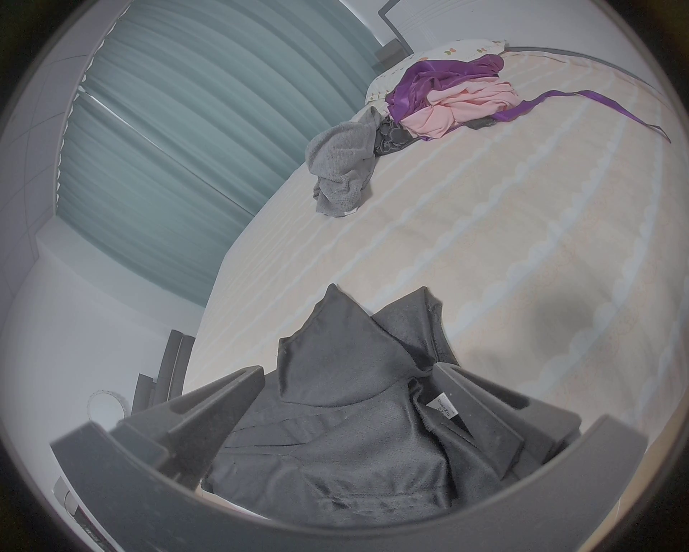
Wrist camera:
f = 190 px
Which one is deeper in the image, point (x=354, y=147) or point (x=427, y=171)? Point (x=354, y=147).
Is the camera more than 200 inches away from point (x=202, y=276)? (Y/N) N.
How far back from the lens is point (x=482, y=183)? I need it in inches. Approx. 7.1 inches.
